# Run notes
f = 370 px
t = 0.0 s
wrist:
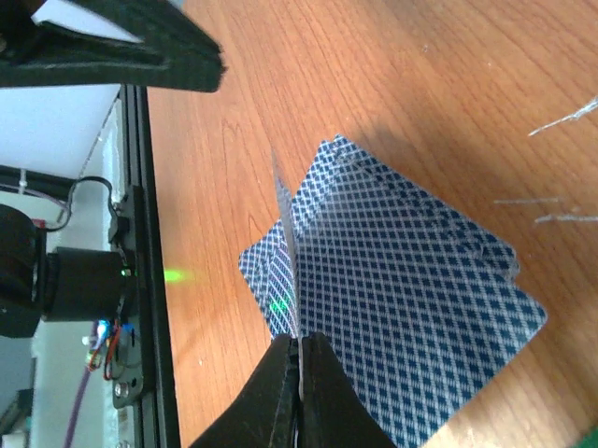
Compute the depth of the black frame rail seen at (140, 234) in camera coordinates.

33.4 centimeters or so.

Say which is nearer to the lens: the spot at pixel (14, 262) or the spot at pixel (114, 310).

The spot at pixel (14, 262) is closer.

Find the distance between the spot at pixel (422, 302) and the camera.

I'd estimate 11.1 centimeters.

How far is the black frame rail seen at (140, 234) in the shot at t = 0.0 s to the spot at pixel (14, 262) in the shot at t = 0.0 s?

About 10.1 centimeters apart.

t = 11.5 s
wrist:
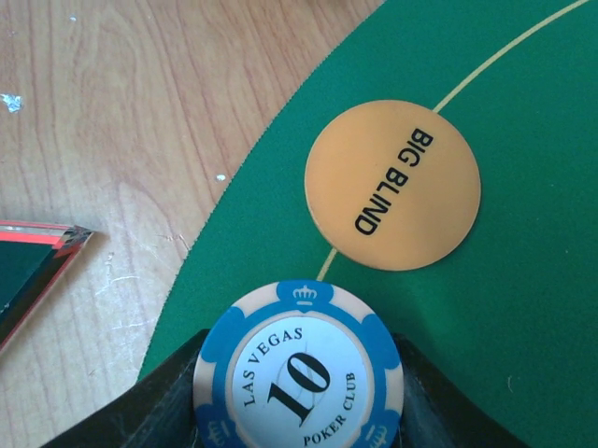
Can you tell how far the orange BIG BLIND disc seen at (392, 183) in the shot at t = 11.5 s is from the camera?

That's 10.1 centimeters.

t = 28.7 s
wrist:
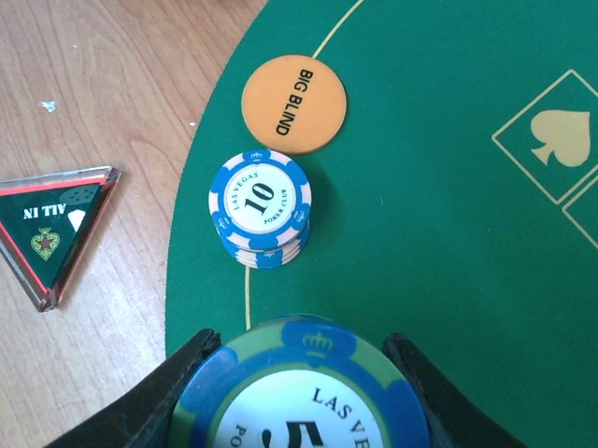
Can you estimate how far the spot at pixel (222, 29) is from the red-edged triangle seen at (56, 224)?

12.3 centimeters

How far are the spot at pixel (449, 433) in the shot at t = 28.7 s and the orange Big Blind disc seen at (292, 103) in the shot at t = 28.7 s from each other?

Around 14.7 centimeters.

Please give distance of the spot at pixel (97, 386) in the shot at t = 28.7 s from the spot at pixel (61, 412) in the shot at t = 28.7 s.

Estimated: 1.8 centimeters.

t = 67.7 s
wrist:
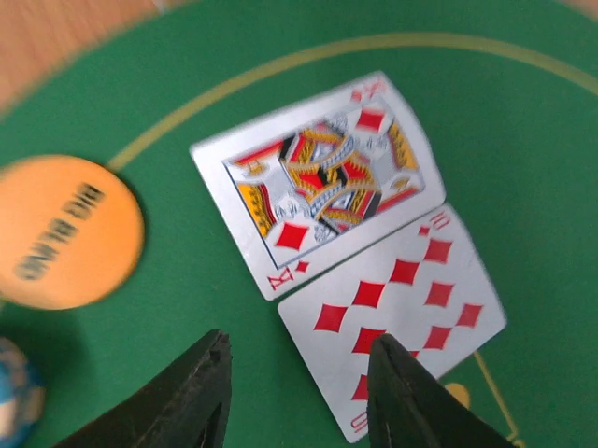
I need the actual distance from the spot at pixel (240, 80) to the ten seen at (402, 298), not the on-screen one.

Looks like 10.5 centimeters.

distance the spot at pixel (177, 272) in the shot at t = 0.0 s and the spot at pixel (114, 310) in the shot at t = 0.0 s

It's about 7.9 centimeters.

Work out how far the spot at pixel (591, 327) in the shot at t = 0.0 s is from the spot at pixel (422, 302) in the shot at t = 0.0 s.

I'd say 4.2 centimeters.

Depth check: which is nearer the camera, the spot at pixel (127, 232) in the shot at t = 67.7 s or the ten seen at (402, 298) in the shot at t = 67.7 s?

The spot at pixel (127, 232) in the shot at t = 67.7 s is closest.

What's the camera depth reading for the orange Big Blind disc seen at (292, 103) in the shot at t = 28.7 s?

16.9 centimeters or so.

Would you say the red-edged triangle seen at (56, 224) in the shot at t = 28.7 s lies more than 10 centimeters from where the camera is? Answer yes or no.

yes

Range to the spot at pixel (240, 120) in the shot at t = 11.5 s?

About 11.2 centimeters.

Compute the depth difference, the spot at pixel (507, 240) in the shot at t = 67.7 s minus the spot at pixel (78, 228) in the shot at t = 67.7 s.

Depth difference is 4.6 centimeters.

